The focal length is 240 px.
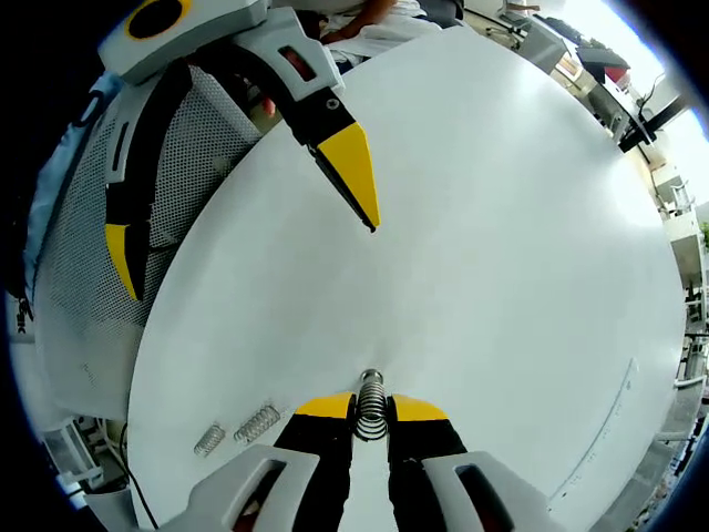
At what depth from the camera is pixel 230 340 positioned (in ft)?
0.55

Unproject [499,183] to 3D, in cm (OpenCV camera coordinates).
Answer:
(12.8, -9.6, 18.4)

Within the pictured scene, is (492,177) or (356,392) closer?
(356,392)

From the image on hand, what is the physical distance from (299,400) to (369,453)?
0.07 meters

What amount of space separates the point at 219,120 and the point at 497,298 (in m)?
0.30

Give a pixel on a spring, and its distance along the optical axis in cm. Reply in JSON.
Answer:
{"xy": [372, 403], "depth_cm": 10.0}

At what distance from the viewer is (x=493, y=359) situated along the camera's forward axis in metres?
0.17

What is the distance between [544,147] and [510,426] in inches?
12.52

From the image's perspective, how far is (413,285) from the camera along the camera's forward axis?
0.17 m

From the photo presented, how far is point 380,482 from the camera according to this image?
155 millimetres

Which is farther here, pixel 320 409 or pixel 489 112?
pixel 489 112

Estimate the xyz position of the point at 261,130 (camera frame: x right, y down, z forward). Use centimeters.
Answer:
(-11.0, -16.3, 19.3)

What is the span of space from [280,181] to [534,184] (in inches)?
9.97

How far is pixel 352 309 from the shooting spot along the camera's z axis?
0.17m

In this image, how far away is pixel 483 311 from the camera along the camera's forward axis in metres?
0.17

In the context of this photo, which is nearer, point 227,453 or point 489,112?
point 227,453

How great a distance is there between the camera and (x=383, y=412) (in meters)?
0.10

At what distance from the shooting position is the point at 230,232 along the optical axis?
0.18 m
